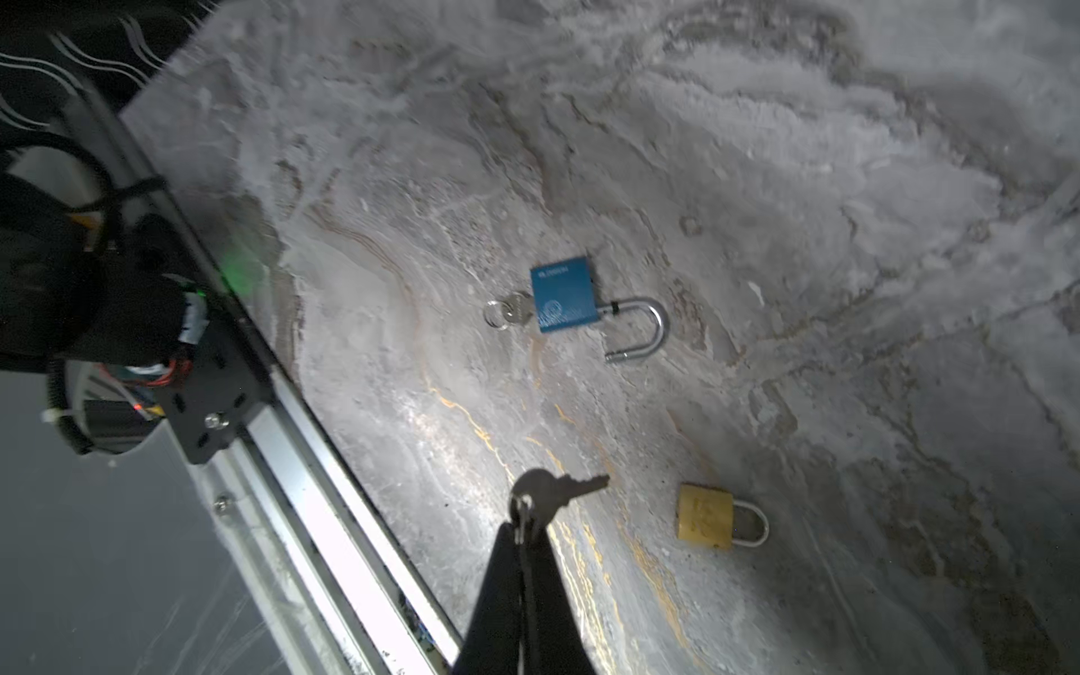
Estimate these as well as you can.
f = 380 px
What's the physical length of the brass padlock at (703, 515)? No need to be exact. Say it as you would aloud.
five centimetres
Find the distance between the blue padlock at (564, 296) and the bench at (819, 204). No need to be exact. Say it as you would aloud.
fifteen centimetres
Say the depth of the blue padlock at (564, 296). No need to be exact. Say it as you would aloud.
twenty-two centimetres
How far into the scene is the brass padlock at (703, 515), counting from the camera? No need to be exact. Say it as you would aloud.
eighteen centimetres
